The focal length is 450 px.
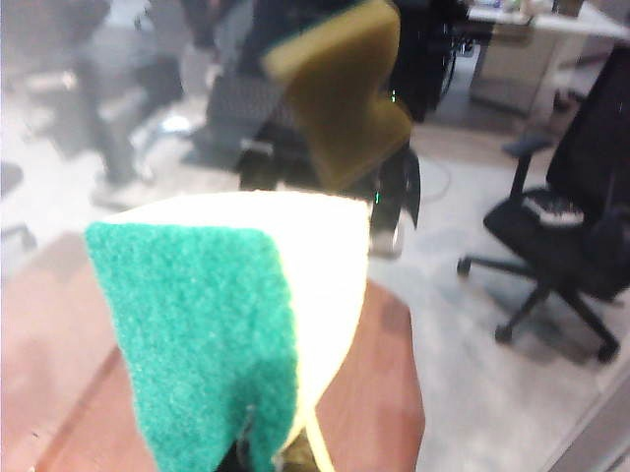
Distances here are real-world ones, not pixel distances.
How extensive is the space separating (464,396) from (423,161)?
1745mm

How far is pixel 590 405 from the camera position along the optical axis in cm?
156.5

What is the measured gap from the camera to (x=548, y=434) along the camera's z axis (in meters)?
1.464

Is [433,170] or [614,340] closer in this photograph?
[614,340]

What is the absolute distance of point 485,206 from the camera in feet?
8.384

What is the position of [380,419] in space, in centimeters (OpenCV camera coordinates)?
(9.1, 28.1, 68.3)

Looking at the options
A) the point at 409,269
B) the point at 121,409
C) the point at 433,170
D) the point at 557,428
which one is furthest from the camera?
the point at 433,170

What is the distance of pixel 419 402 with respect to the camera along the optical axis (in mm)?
719

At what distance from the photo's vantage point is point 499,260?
1.971 m

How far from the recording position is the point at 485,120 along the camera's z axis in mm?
3608

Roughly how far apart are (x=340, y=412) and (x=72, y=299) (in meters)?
0.513

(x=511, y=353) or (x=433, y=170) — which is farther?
(x=433, y=170)

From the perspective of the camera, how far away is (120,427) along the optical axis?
2.072ft

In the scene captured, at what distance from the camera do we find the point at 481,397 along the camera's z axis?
1550 millimetres

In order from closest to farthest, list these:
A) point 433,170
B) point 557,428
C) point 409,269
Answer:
point 557,428 < point 409,269 < point 433,170

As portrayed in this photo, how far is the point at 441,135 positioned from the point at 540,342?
1932 millimetres

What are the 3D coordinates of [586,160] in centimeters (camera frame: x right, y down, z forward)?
(104.1, -29.0, 176.4)

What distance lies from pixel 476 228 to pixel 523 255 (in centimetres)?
76.4

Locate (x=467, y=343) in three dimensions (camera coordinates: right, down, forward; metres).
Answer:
(0.566, 0.422, 1.735)

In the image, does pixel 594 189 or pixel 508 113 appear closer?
pixel 594 189

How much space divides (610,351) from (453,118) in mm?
2340

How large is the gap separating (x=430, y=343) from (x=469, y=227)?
87.7cm

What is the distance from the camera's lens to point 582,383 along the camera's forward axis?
1635 millimetres
